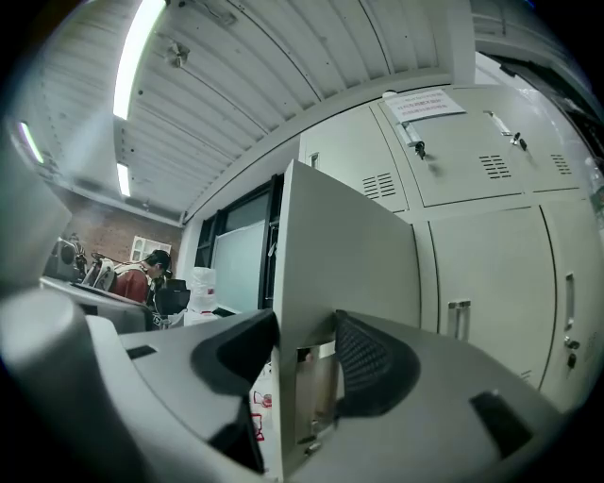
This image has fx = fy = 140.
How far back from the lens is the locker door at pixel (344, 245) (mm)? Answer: Roughly 116 mm.
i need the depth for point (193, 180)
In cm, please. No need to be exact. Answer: That's 218 cm.
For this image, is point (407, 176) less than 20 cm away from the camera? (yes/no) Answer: No.
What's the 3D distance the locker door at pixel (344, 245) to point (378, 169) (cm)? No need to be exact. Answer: Just about 29 cm.
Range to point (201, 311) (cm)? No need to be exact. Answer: Approximately 117 cm.
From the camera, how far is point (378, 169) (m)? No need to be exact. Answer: Depth: 0.30 m.
